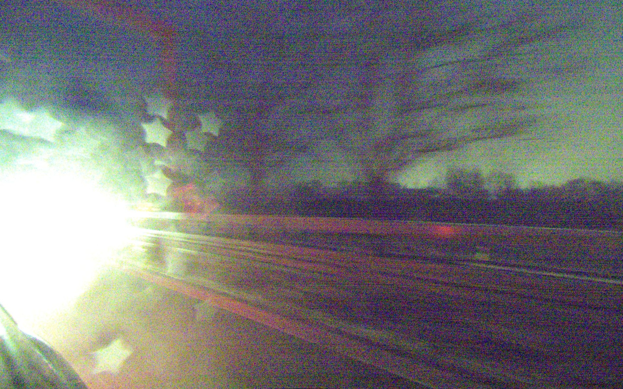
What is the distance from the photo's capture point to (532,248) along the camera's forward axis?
10.0 feet

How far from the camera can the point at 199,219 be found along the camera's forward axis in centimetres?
679

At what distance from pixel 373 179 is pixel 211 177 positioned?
591 inches

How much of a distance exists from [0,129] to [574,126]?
49450mm

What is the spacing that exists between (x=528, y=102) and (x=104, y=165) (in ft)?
76.4

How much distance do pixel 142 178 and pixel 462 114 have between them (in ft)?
70.3

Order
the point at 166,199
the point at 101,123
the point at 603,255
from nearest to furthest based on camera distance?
the point at 603,255 < the point at 166,199 < the point at 101,123

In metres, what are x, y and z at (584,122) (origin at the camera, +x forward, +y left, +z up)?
(6.88, -5.90, 1.47)

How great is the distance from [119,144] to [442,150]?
75.7 feet

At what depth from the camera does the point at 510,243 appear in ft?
10.2

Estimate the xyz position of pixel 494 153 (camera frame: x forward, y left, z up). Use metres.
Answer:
(11.88, -6.88, 1.43)

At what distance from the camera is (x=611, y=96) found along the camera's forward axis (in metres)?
7.53

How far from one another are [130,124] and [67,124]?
3465 mm

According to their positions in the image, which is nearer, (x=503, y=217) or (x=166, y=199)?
(x=503, y=217)

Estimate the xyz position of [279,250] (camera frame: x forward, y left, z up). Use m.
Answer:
(24.69, 2.10, -4.19)

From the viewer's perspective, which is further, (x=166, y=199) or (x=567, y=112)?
(x=166, y=199)

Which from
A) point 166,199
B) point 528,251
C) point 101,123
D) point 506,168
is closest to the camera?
point 528,251

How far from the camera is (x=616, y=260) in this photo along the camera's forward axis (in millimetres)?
2715

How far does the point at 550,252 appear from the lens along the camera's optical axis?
3060 mm

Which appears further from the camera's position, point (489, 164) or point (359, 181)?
point (489, 164)

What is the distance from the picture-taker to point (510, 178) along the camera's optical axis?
12.1 meters

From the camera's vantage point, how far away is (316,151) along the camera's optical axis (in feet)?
44.2

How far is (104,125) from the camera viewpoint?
66.3ft
